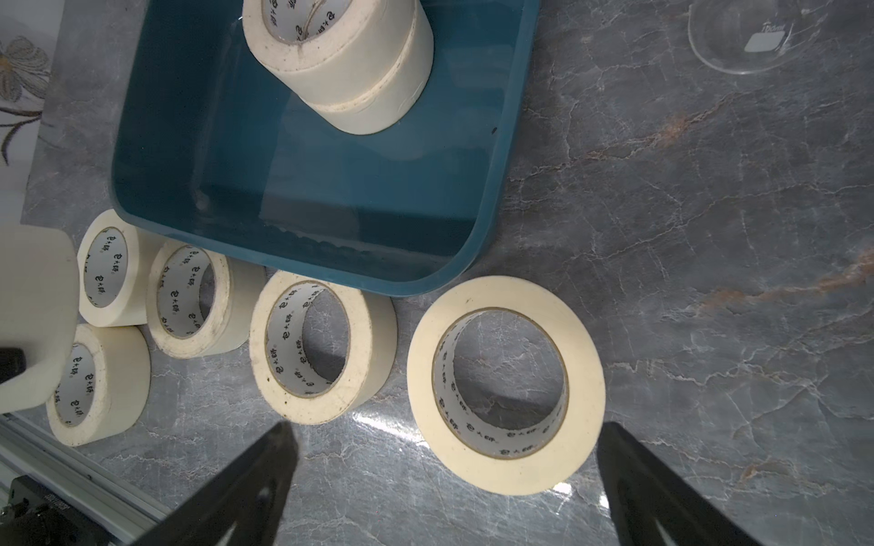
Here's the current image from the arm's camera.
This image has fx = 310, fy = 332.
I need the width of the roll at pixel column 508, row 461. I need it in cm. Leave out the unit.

11.3

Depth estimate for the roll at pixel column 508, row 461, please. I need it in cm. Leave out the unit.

17.3

